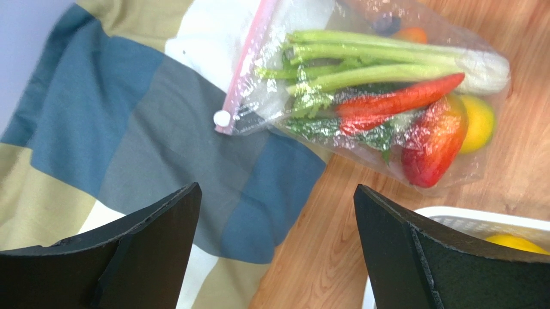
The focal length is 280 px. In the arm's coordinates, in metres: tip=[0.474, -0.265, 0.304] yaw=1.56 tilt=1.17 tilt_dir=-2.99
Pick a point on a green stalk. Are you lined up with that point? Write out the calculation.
Green stalk: pixel (413, 73)
Spot straight below the gripper: (347, 219)
Gap right in the image ~ 0.094 m
Gap up in the image ~ 0.149 m
Image right, in the arm's axes = (cos(yaw), sin(yaw)) = (cos(1.56), sin(1.56)) = (0.011, 1.000)
Image up, in the arm's axes = (-sin(yaw), cos(yaw)) = (-1.000, 0.011)
Move = gap right * image right + gap up * image up = 0.094 * (0.011, 1.000) + 0.149 * (-1.000, 0.011) = (-0.148, 0.096) m
Goal = tip + move = (0.474, -0.265) + (-0.148, 0.096) = (0.326, -0.169) m
Length of the move = sqrt((-0.148)**2 + 0.096**2) = 0.176 m
Lined up (within 0.02 m)? 0.176 >= 0.02, so no
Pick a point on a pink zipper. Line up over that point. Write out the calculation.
Pink zipper: pixel (264, 13)
Spot straight below the gripper: (347, 219)
Gap right in the image ~ -0.054 m
Gap up in the image ~ 0.212 m
Image right, in the arm's axes = (cos(yaw), sin(yaw)) = (cos(1.56), sin(1.56)) = (0.011, 1.000)
Image up, in the arm's axes = (-sin(yaw), cos(yaw)) = (-1.000, 0.011)
Move = gap right * image right + gap up * image up = -0.054 * (0.011, 1.000) + 0.212 * (-1.000, 0.011) = (-0.213, -0.052) m
Goal = tip + move = (0.474, -0.265) + (-0.213, -0.052) = (0.261, -0.317) m
Length of the move = sqrt((-0.213)**2 + (-0.052)**2) = 0.219 m
Already lined up (within 0.02 m)? 0.219 >= 0.02, so no
